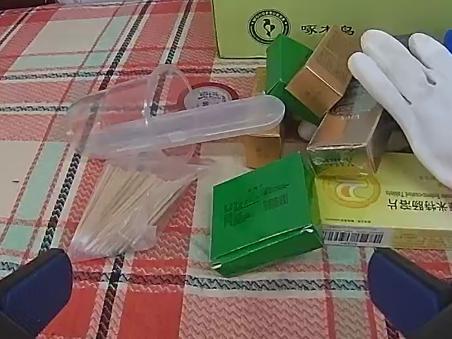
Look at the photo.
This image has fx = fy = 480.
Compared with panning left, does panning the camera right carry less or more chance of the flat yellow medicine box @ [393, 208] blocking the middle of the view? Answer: more
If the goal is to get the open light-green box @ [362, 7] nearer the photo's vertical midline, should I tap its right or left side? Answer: right
